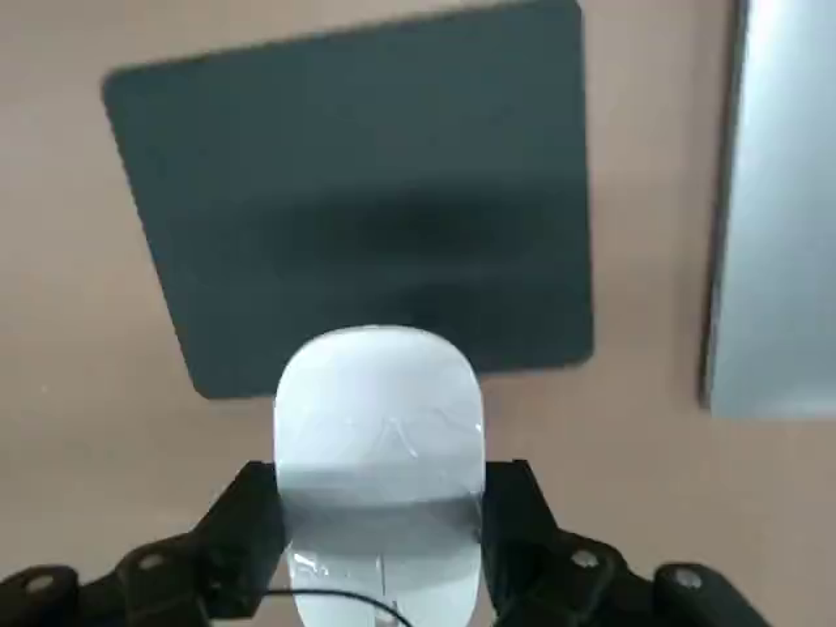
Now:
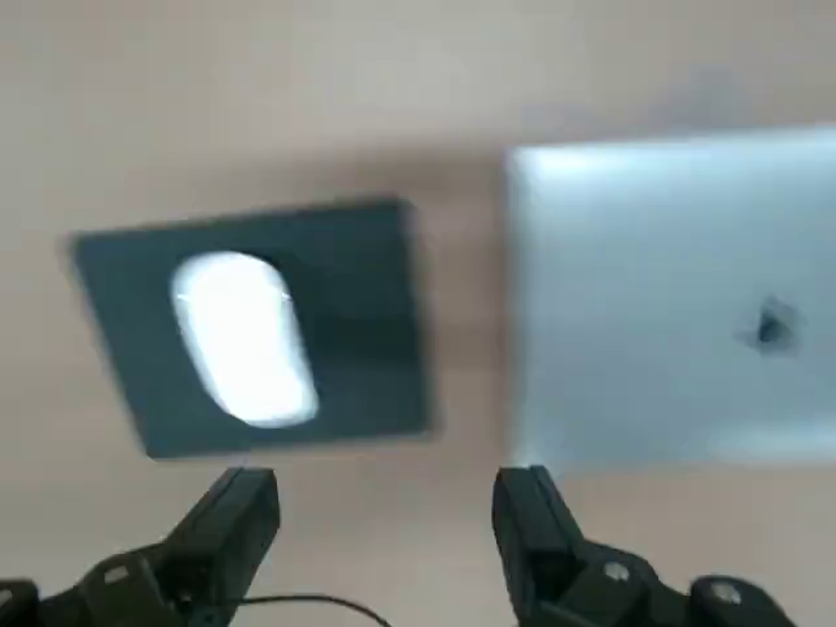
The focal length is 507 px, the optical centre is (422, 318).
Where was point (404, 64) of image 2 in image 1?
out of view
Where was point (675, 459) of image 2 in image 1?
out of view
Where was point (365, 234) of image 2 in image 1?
[496, 50]
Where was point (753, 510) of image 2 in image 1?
out of view
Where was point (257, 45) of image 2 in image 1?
out of view
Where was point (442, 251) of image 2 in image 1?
[604, 74]
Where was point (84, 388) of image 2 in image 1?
[117, 292]
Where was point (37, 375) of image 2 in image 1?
[59, 274]
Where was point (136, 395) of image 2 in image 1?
[182, 300]
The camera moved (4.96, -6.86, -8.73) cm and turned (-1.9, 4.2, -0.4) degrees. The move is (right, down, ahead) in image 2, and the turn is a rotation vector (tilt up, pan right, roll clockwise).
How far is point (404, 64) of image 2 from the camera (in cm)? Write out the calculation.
In image 1: out of view, so can't triangulate
Estimated depth ≈ 26.1 cm
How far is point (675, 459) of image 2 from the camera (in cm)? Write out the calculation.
In image 1: out of view, so can't triangulate
Estimated depth ≈ 34.4 cm
